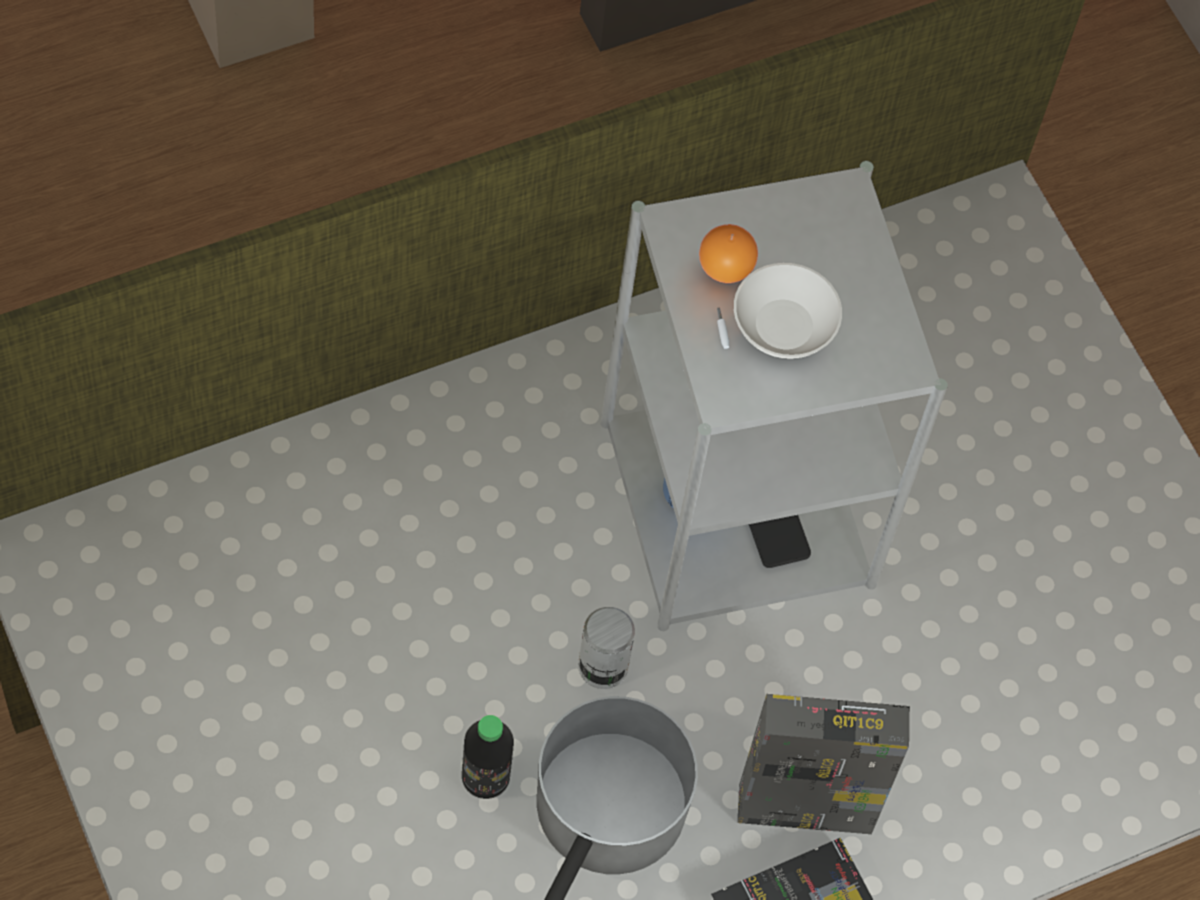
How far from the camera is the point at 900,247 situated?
4.242m

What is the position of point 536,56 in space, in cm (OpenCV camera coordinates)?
(-11.1, -68.9, 519.9)

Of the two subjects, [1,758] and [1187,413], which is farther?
[1187,413]

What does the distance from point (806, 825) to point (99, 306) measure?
1110 mm

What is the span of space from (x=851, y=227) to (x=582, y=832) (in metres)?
0.849

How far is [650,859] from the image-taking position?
3759mm

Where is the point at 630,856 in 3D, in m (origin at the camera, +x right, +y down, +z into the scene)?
(0.038, 0.508, 3.716)

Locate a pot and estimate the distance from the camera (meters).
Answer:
(613,787), 3.825 meters

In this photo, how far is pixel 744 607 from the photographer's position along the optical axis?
3.954 m

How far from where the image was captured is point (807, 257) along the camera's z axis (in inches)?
140.55

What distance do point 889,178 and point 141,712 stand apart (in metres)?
1.286

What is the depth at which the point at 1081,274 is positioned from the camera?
13.915 feet

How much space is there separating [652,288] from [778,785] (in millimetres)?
818

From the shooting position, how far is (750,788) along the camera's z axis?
3.709 meters

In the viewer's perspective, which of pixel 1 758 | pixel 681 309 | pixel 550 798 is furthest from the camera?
pixel 1 758

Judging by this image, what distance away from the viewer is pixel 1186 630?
3990 millimetres

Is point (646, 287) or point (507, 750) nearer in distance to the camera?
point (507, 750)

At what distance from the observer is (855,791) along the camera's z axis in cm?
369.5

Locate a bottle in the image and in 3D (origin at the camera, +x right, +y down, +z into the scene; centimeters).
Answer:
(487,757), at (-14.0, 38.3, 370.0)
